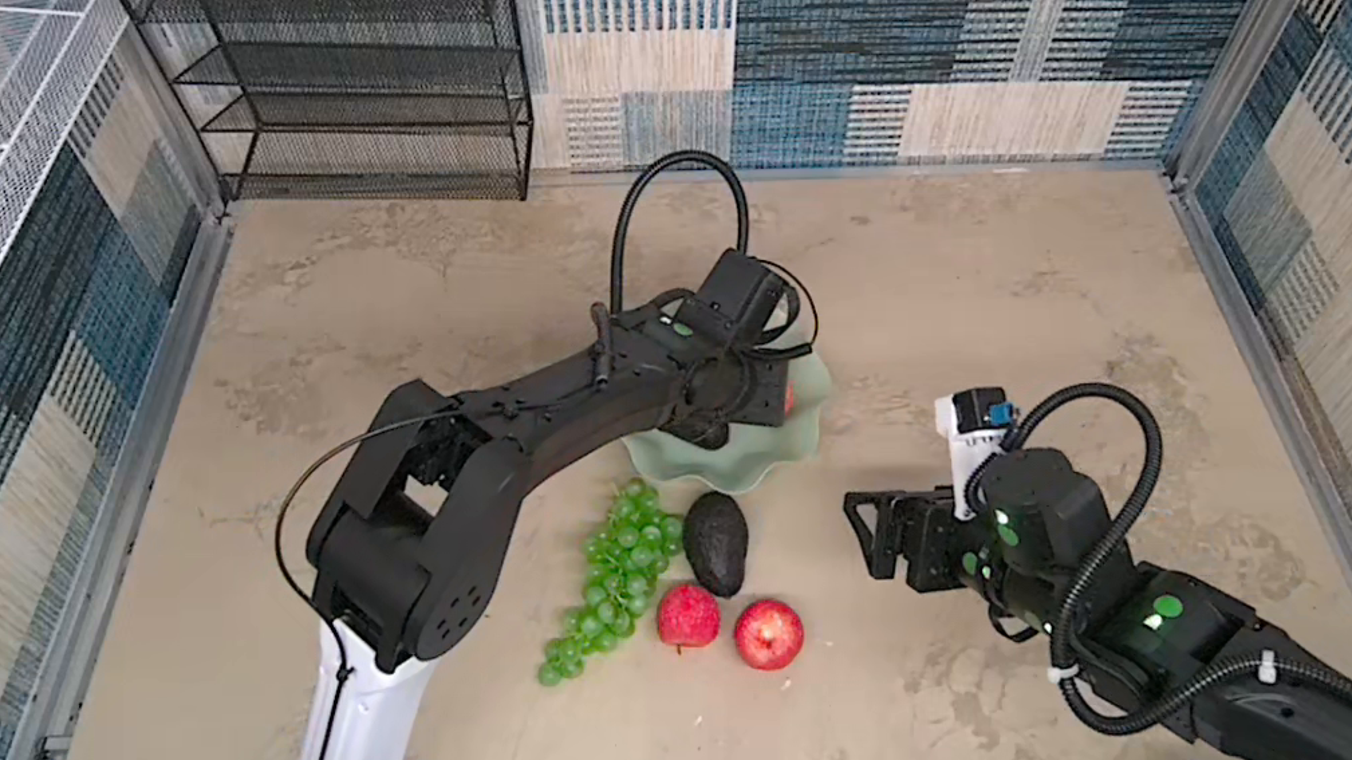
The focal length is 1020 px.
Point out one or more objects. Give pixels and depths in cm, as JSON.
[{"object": "black wire shelf rack", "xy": [323, 48], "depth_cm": 113.0}]
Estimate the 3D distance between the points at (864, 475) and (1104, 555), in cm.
37.4
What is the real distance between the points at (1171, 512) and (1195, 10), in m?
0.545
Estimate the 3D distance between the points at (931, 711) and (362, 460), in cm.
54.5
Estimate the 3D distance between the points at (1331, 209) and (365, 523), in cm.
96.9
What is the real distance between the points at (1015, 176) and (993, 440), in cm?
60.5
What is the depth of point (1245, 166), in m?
1.165
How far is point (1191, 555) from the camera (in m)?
0.925
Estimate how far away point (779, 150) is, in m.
1.263
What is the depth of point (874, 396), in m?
1.050
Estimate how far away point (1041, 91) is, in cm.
119.5
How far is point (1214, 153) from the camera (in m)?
1.218
